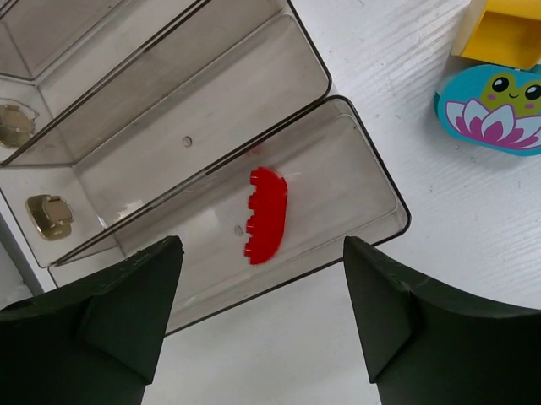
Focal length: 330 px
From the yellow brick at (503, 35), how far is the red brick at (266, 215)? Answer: around 6.1 in
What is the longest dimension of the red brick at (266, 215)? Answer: around 2.6 in
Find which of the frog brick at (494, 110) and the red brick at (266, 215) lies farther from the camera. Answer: the red brick
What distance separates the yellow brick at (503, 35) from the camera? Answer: around 5.8 in
